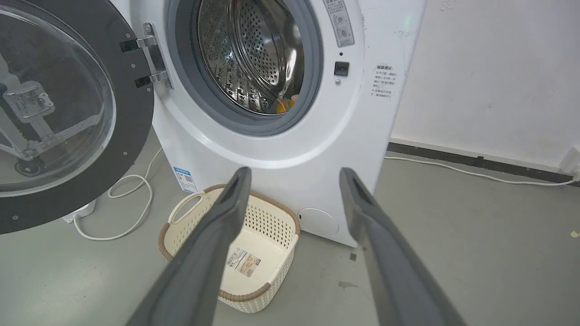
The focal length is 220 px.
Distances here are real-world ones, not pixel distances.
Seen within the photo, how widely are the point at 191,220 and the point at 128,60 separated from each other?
0.400 m

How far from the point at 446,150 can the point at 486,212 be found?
0.268 m

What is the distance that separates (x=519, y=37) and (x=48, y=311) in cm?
148.1

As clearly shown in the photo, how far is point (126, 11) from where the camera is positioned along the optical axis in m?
0.440

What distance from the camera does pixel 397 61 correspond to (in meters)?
0.308

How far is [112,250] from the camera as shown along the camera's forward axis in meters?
0.649

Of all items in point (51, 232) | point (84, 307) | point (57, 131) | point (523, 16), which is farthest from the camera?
point (51, 232)

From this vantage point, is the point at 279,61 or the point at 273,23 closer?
the point at 273,23

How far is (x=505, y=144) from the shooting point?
0.779 meters

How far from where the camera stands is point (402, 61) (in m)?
0.306

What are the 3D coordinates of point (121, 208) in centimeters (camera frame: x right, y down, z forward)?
(-59.6, 17.1, 78.0)

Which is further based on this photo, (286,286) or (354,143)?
(286,286)

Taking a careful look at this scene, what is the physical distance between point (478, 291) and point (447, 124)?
567 mm

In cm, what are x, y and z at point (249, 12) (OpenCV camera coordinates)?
(-12.3, -47.1, 69.7)

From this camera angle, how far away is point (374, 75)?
1.083 feet

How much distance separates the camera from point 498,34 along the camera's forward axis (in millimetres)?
620

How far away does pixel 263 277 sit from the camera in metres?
0.570

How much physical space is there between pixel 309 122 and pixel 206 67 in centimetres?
31.4

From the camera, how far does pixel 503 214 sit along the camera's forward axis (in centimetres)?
69.2

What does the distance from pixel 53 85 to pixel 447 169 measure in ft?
3.785

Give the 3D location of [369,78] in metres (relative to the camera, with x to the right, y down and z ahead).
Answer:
(0.123, -0.126, 0.335)

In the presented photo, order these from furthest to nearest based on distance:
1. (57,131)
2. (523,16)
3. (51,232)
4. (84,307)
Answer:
(51,232), (523,16), (84,307), (57,131)

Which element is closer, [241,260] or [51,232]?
[241,260]
